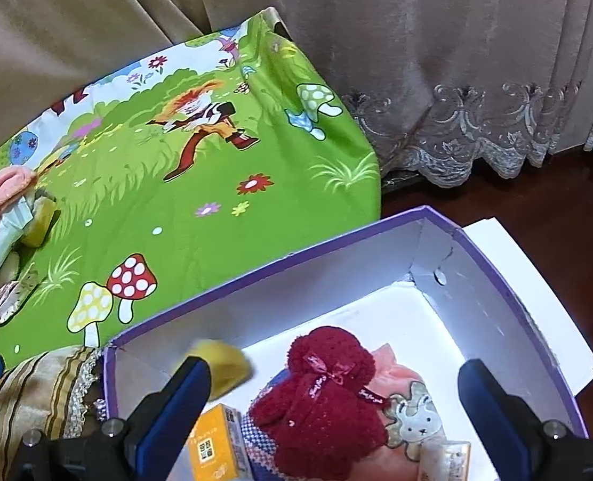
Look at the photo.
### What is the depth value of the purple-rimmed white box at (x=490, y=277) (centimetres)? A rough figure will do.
21 cm or so.

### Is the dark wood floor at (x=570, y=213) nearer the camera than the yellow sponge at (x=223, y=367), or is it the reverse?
Should be the yellow sponge.

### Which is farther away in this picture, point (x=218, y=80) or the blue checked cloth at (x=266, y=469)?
point (x=218, y=80)

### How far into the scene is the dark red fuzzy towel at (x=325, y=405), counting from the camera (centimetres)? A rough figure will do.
Roughly 22 cm from the viewpoint.

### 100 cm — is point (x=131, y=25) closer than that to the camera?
yes

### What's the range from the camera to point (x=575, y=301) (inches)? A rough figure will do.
Point (x=575, y=301) sits about 29 in away.

